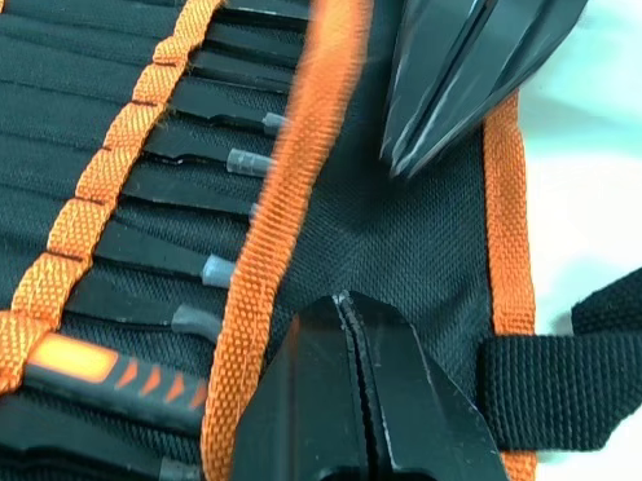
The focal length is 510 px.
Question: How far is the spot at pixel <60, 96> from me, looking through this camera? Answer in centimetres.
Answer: The distance between the lens and the spot at pixel <60, 96> is 13.2 centimetres.

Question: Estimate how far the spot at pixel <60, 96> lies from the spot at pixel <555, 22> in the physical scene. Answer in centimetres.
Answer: The spot at pixel <555, 22> and the spot at pixel <60, 96> are 12.0 centimetres apart.

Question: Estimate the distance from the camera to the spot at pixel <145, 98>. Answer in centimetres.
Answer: The picture puts the spot at pixel <145, 98> at a depth of 13.3 centimetres.

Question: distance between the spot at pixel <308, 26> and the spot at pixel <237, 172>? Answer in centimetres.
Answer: The spot at pixel <308, 26> and the spot at pixel <237, 172> sit about 6.1 centimetres from each other.

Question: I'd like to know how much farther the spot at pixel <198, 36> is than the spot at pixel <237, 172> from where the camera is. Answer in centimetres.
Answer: The spot at pixel <198, 36> is farther from the camera than the spot at pixel <237, 172> by 2.8 centimetres.

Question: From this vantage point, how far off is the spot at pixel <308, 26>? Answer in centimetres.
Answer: Relative to the camera, the spot at pixel <308, 26> sits at a depth of 15.6 centimetres.

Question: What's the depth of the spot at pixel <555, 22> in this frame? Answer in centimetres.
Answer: From where the picture was taken, the spot at pixel <555, 22> is about 10.8 centimetres away.

